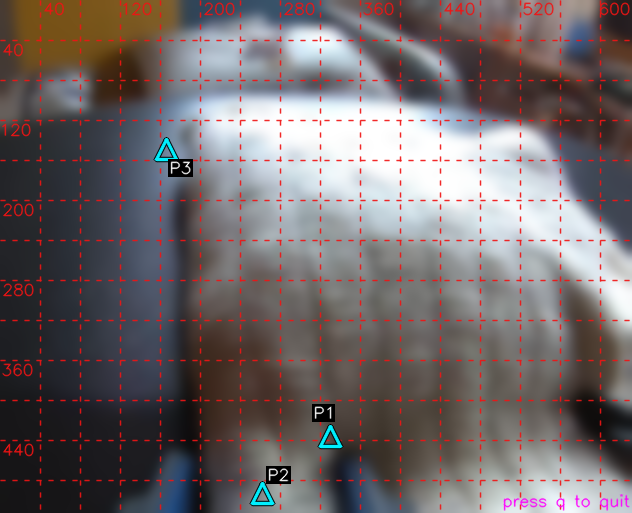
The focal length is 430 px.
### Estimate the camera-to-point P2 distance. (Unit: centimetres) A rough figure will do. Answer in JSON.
{"answer_cm": 10}

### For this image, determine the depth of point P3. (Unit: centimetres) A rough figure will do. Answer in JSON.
{"answer_cm": 32}

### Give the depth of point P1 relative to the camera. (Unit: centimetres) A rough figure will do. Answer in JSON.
{"answer_cm": 12}

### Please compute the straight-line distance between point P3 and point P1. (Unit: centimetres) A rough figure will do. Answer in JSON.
{"answer_cm": 28}

